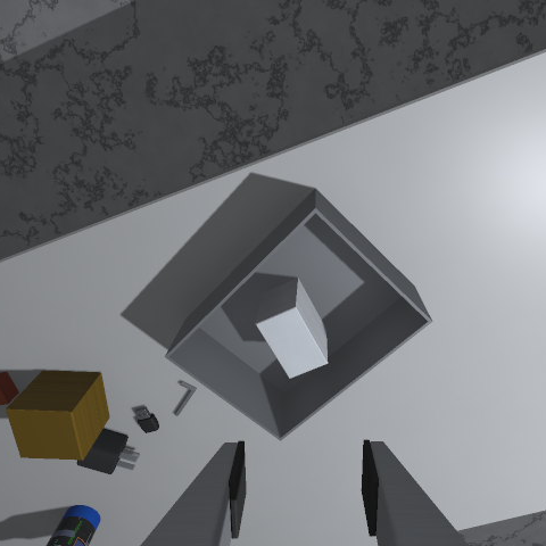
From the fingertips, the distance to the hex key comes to 36.1 centimeters.
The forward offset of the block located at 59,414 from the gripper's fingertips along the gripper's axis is 24.5 centimeters.
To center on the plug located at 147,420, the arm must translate left.
